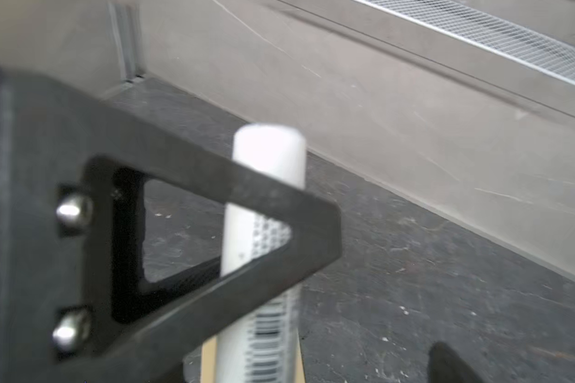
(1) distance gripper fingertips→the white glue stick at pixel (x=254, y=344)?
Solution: ~1.9 centimetres
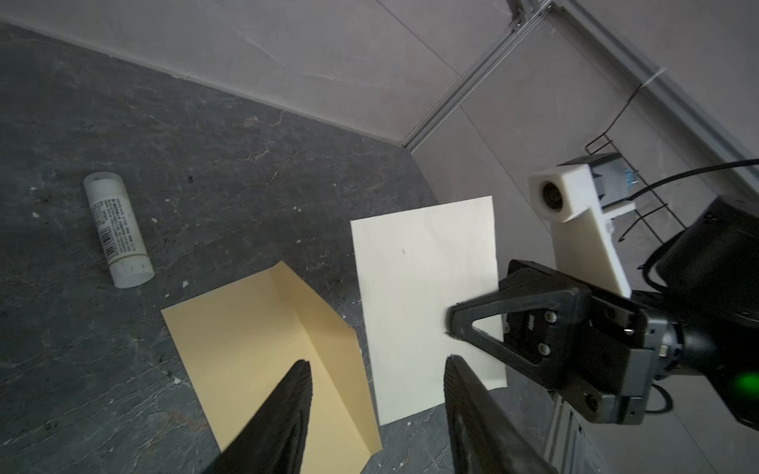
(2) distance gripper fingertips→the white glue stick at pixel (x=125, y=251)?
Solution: ~24.0 centimetres
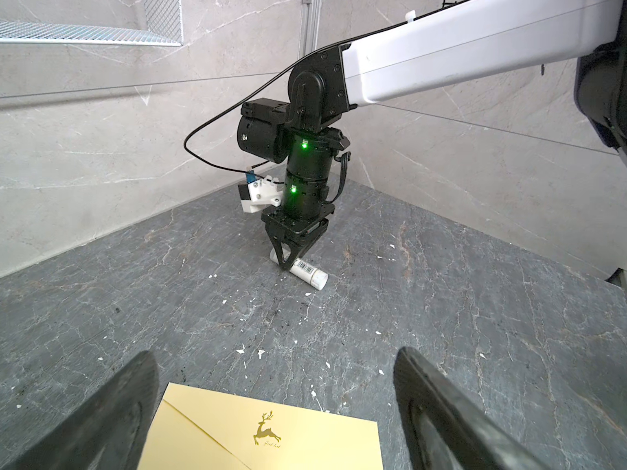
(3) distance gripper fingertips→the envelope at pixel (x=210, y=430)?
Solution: ~23.0 centimetres
